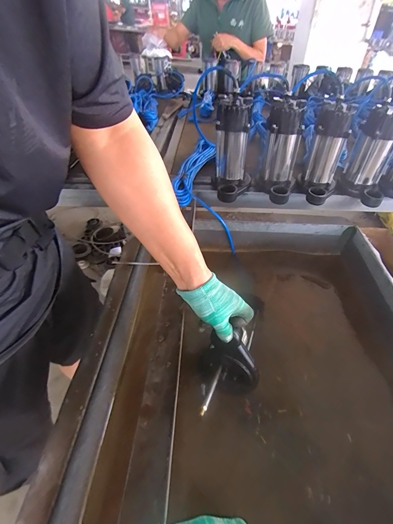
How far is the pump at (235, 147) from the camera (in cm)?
68.1
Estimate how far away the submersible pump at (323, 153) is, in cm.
71.1
